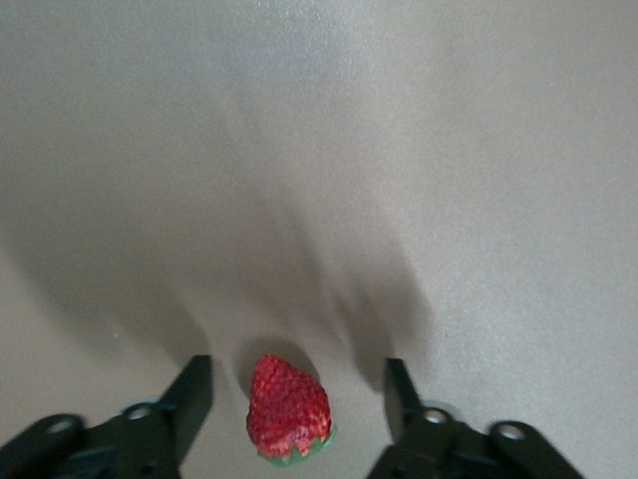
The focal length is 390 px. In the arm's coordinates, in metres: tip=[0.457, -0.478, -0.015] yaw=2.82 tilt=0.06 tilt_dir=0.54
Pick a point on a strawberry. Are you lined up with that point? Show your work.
Strawberry: at (287, 409)
Where the gripper would land: (297, 390)
Error right in the picture: about 0.000 m
Error up in the picture: about 0.007 m (as if seen from straight overhead; perspective puts the point's pixel below the landing spot)
Picture right, in the arm's axes = (cos(yaw), sin(yaw)) = (cos(2.82), sin(2.82)) = (-0.949, 0.316)
Picture up, in the arm's axes = (-sin(yaw), cos(yaw)) = (-0.316, -0.949)
Move = error right * picture right + error up * picture up = 0.000 * (-0.949, 0.316) + 0.007 * (-0.316, -0.949) = (-0.002, -0.007) m
Goal = tip + move = (0.457, -0.478) + (-0.002, -0.007) = (0.455, -0.485) m
Length of the move = sqrt((-0.002)^2 + (-0.007)^2) = 0.007 m
Lined up (within 0.02 m)? 0.007 < 0.02, so yes
